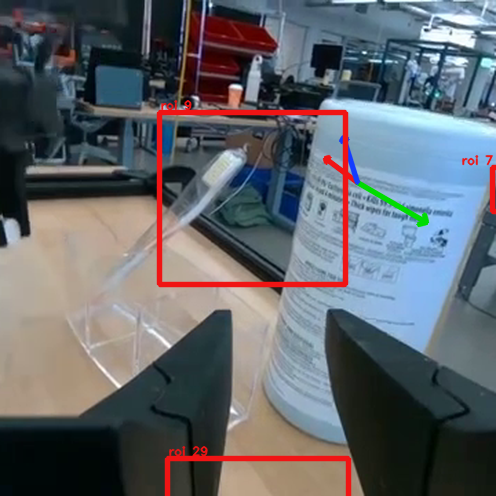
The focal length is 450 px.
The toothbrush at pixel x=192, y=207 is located 26 centimetres from the end effector's fingertips.
